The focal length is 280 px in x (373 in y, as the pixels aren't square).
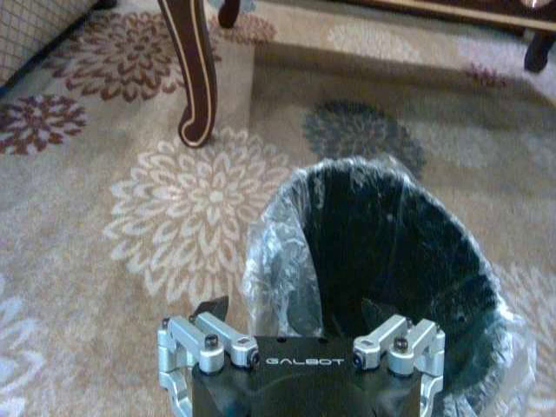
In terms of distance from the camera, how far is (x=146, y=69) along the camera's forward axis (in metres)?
0.933

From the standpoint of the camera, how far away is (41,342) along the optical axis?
1.395ft

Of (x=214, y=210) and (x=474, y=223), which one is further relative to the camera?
(x=474, y=223)

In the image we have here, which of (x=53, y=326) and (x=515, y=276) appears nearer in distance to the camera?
(x=53, y=326)

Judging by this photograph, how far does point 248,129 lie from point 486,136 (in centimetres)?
82.4

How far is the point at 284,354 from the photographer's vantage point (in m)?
0.125

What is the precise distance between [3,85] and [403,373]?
3.618 feet

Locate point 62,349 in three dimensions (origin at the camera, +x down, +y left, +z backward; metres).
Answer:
(0.159, 0.331, -0.424)

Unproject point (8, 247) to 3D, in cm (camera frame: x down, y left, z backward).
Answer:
(5.1, 49.6, -50.9)

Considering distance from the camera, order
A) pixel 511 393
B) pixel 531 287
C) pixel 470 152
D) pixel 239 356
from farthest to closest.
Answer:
pixel 470 152 → pixel 531 287 → pixel 511 393 → pixel 239 356

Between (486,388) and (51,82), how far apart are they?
1.099m

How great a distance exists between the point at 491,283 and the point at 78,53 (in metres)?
1.190

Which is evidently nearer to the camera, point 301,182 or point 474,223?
point 301,182

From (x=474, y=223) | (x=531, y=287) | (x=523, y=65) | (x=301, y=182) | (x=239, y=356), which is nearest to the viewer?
(x=239, y=356)

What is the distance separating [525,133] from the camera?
40.29 inches

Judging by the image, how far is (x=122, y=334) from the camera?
0.447 m

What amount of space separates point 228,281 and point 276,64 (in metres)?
0.755

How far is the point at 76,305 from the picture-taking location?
0.466 meters

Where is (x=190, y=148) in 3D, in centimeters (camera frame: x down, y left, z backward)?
(-12.2, 23.7, -73.6)

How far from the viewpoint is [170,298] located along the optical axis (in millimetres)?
493

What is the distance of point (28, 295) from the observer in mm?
464

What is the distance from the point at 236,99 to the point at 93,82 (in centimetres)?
43.2

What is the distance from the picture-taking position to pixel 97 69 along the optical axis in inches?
35.29
